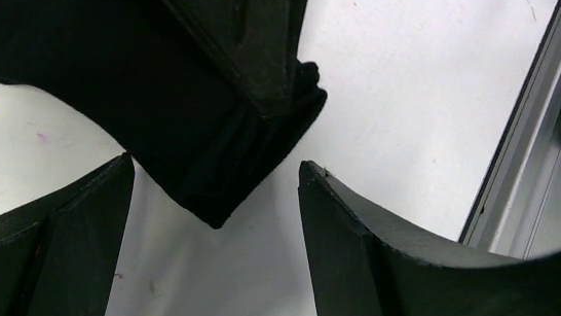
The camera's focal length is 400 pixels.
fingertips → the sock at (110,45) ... 3.1 in
